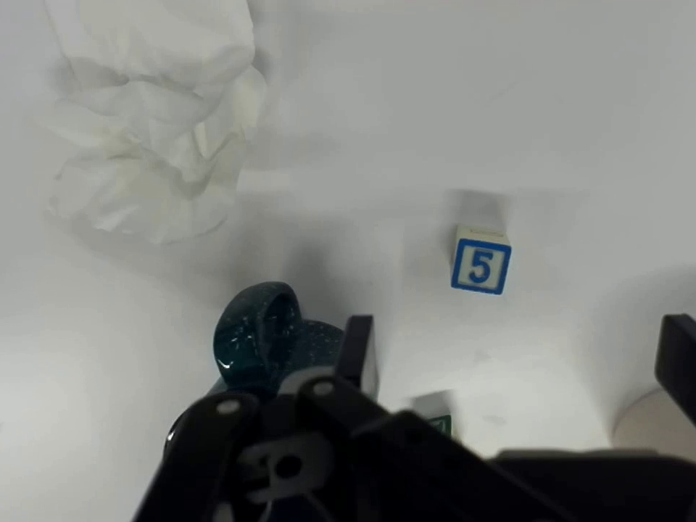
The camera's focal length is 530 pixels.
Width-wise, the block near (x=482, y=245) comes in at 3.1 centimetres.
